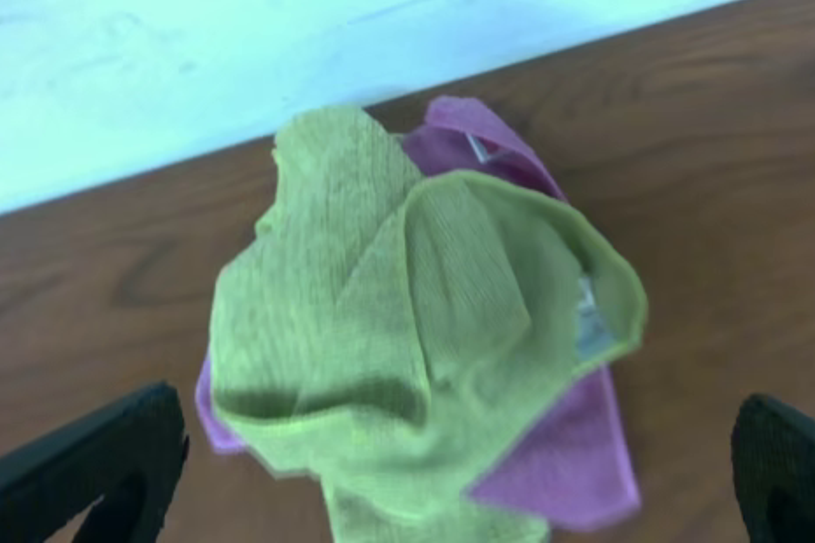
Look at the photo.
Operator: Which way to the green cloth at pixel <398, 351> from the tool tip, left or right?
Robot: Hmm, left.
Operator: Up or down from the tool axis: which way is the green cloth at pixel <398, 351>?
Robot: Move the gripper down.
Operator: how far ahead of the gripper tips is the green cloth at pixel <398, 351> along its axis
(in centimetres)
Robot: Around 12.4cm to go.
